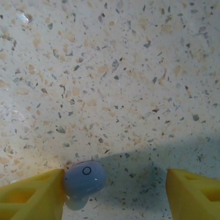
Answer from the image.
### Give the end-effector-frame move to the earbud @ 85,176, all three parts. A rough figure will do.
left 15 mm; up 8 mm; back 6 mm

